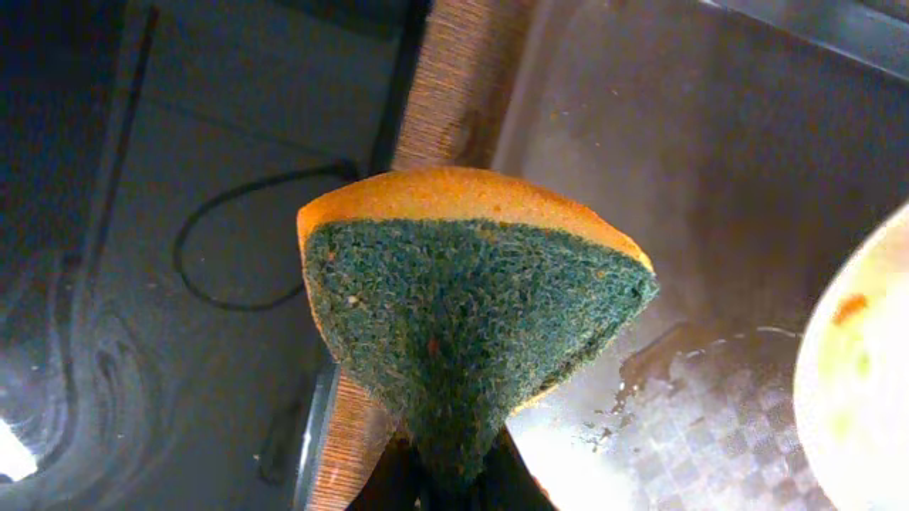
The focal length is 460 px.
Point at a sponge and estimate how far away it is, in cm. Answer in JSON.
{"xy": [477, 284], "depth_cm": 7.1}
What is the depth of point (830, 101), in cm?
17.8
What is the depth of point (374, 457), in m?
0.180
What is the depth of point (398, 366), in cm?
7.5
